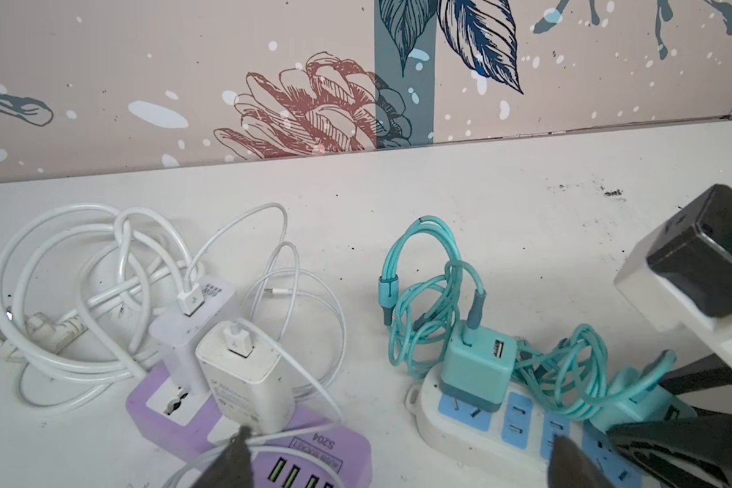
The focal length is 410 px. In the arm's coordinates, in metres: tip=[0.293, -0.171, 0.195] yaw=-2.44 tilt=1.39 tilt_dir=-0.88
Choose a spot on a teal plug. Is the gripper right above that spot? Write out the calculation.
Teal plug: pixel (479, 359)
Spot straight below the gripper: below the picture
Offset right in the picture ≈ 0.054 m
Offset up in the picture ≈ 0.102 m
Picture right, in the arm's axes = (cos(yaw), sin(yaw)) = (cos(-2.44), sin(-2.44)) = (-0.764, -0.645)
Picture up, in the arm's axes = (-sin(yaw), cos(yaw)) = (0.645, -0.764)
Move = offset right × picture right + offset up × picture up = 0.054 × (-0.764, -0.645) + 0.102 × (0.645, -0.764) = (0.025, -0.113) m
New position = tip + move = (0.293, -0.171) + (0.025, -0.113) = (0.318, -0.284) m
Distance to move = √(0.025² + (-0.113)²) = 0.116 m
Lined up (within 0.02 m)? 0.116 ≥ 0.02, so no
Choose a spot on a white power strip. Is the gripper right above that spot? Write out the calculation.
White power strip: pixel (503, 441)
Spot straight below the gripper: below the picture
Offset right in the picture ≈ 0.073 m
Offset up in the picture ≈ 0.081 m
Picture right, in the arm's axes = (cos(yaw), sin(yaw)) = (cos(-2.44), sin(-2.44)) = (-0.764, -0.645)
Picture up, in the arm's axes = (-sin(yaw), cos(yaw)) = (0.645, -0.764)
Move = offset right × picture right + offset up × picture up = 0.073 × (-0.764, -0.645) + 0.081 × (0.645, -0.764) = (-0.004, -0.109) m
New position = tip + move = (0.293, -0.171) + (-0.004, -0.109) = (0.289, -0.280) m
Distance to move = √((-0.004)² + (-0.109)²) = 0.109 m
Lined up (within 0.02 m)? 0.109 ≥ 0.02, so no
